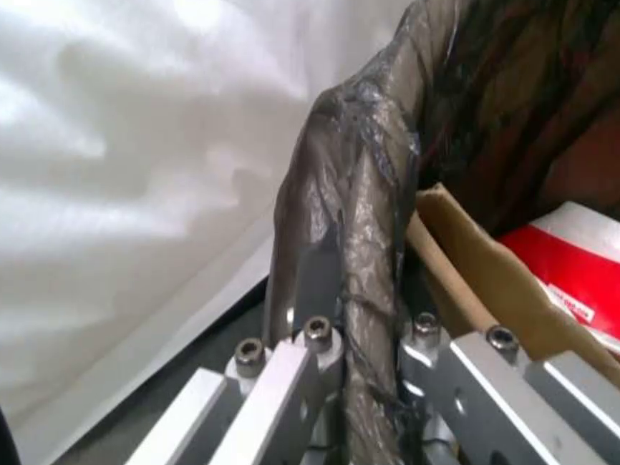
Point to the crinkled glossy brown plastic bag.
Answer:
(366, 209)

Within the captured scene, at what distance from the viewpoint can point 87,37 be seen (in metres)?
0.191

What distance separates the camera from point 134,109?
0.214 m

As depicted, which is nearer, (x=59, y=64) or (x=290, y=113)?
(x=59, y=64)

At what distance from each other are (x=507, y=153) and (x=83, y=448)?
0.340 metres

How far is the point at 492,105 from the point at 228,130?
16.9cm

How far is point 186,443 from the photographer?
7.3cm

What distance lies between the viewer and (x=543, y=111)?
176 mm

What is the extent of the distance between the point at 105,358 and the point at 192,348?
0.065m

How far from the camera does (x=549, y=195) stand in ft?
0.741

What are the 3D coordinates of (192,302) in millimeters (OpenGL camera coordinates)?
(-99, -45, -301)

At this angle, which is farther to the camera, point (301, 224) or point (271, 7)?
point (271, 7)

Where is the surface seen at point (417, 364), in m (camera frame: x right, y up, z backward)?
(0.030, -0.028, -0.096)

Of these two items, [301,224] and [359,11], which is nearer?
[301,224]

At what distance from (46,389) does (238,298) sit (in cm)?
14.7

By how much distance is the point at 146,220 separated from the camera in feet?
0.790

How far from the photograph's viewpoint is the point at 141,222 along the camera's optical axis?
23.9cm

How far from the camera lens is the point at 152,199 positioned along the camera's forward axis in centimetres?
23.8
